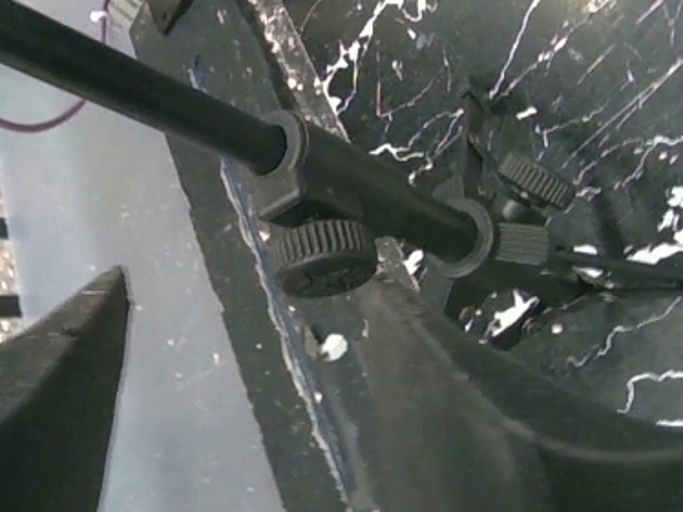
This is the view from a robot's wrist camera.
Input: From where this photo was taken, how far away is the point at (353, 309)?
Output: 38.2 centimeters
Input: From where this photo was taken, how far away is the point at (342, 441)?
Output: 38.8 centimeters
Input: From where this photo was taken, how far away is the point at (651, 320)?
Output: 26.6 centimeters
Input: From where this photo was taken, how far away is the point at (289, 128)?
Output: 15.8 centimeters
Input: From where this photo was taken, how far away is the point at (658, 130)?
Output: 26.1 centimeters
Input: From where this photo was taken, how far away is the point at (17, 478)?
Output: 7.9 centimeters
